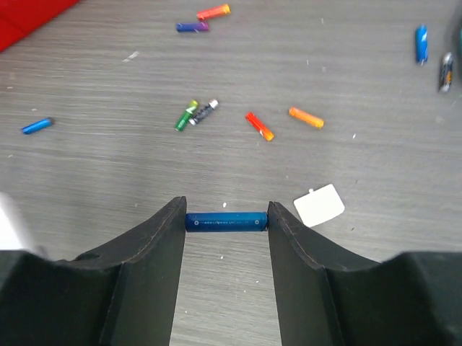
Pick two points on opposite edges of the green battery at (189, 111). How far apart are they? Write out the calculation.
Real size ≈ 4.3 cm
Opposite edges: (177, 130), (196, 101)
Size in pixels = sqrt((196 - 177)^2 + (130 - 101)^2) = 35 px
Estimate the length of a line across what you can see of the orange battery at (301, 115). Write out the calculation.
Real size ≈ 4.4 cm
Opposite edges: (289, 110), (323, 125)
Size in pixels = sqrt((323 - 289)^2 + (125 - 110)^2) = 37 px
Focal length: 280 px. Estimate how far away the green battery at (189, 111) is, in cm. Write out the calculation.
Depth = focal length * real size / size in pixels = 280 * 4.3 / 35 = 34.4 cm
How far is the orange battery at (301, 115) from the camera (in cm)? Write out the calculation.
Depth = focal length * real size / size in pixels = 280 * 4.4 / 37 = 33.3 cm
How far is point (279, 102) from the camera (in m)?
0.346
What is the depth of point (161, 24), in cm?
38.2
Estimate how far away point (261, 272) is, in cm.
32.5
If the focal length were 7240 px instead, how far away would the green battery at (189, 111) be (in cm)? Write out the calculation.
Depth = focal length * real size / size in pixels = 7240 * 4.3 / 35 = 889.5 cm
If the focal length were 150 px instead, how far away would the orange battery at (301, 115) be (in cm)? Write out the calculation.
Depth = focal length * real size / size in pixels = 150 * 4.4 / 37 = 17.8 cm
